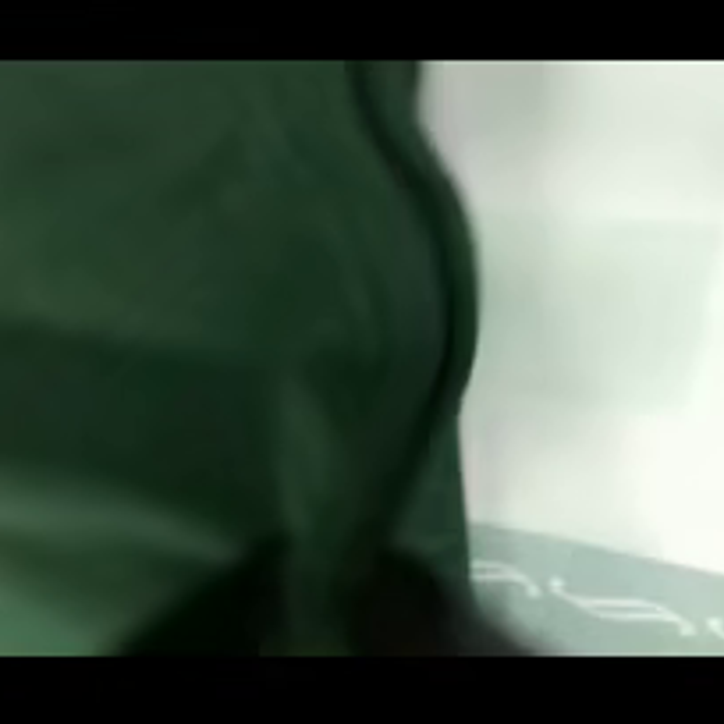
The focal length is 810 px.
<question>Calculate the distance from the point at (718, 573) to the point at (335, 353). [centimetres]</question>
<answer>10.8 centimetres</answer>
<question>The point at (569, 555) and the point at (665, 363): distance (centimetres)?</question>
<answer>6.9 centimetres</answer>
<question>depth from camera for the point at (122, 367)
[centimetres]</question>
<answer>21.3 centimetres</answer>
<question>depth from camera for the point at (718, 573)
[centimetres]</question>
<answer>20.2 centimetres</answer>
